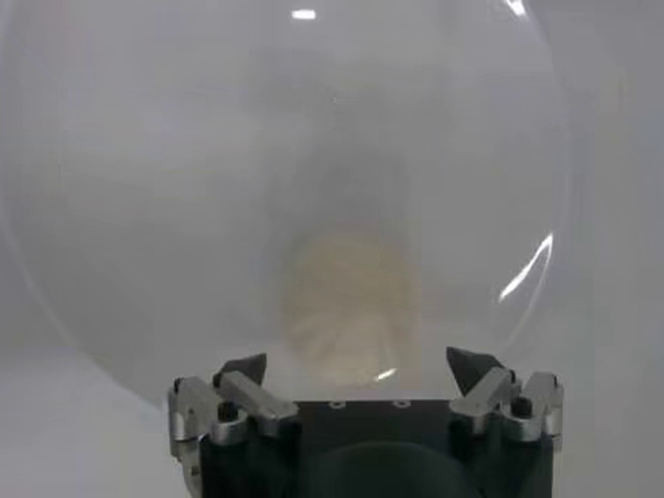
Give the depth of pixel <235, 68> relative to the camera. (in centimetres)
Pixel <235, 68> sits about 24.4cm away.

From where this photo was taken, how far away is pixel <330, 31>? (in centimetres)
Close to 25.7cm.

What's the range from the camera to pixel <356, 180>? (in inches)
Around 10.4in.

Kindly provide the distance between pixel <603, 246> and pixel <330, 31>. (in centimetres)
Straight line: 24.6cm.

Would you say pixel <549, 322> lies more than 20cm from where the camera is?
Yes

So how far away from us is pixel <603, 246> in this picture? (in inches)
12.8in.

